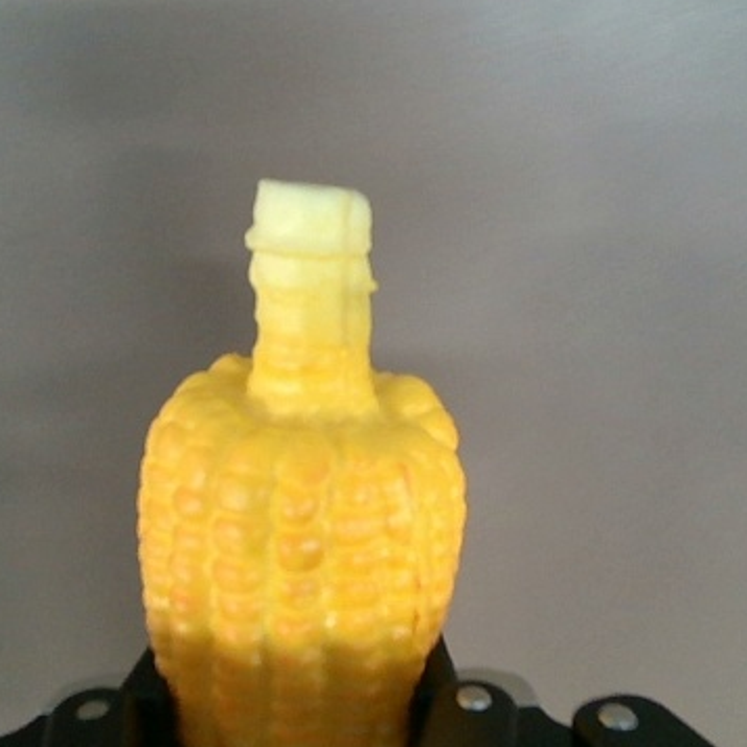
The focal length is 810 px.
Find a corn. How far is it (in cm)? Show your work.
Location: (304, 484)
Edges: (139, 505), (463, 505)
Size in pixels = 463 − 139 = 324 px
Real size ≈ 4.9 cm
Distance = focal length × real size / size in pixels = 810 × 4.9 / 324 = 12.3 cm
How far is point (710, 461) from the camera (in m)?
0.24
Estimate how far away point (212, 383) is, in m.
0.13
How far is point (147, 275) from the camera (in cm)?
22.8
